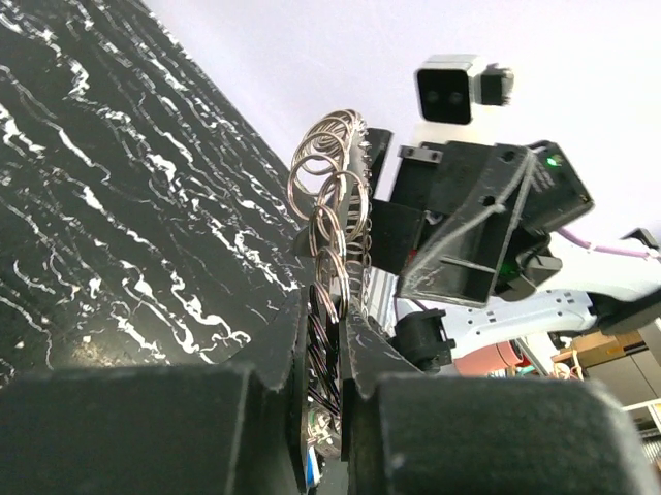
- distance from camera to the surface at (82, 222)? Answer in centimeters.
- about 40.3 centimeters
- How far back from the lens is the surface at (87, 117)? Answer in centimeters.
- about 47.1 centimeters
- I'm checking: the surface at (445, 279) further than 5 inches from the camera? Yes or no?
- yes
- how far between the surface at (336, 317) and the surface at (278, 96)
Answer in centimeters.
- about 72.0 centimeters
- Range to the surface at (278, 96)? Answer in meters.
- about 0.760 meters
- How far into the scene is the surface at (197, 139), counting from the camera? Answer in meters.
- about 0.608 meters
